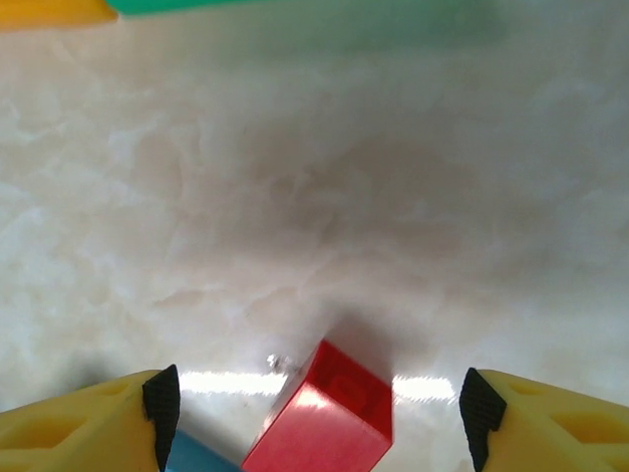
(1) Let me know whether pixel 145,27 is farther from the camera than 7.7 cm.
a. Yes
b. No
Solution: a.
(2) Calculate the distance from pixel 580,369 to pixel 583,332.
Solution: 1.3 cm.
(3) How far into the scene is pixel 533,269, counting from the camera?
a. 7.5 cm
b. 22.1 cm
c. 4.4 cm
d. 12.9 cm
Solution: d.
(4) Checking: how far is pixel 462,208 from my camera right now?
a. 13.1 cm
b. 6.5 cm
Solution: a.
